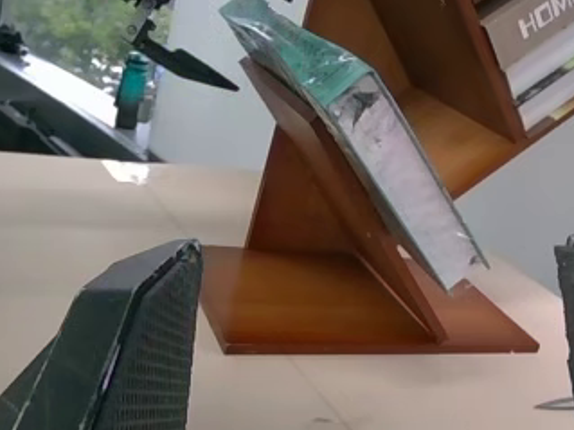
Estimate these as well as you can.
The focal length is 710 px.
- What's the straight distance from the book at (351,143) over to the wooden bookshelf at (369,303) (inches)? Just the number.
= 8
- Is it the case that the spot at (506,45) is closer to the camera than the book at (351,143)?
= no
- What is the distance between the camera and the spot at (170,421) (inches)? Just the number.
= 3
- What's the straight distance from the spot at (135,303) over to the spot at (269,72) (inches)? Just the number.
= 17
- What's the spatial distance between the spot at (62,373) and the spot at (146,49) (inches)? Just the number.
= 17
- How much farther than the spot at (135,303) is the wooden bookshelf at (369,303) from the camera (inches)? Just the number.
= 19
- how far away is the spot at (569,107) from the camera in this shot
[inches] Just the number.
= 19
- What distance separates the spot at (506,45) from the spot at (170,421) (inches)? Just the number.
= 16
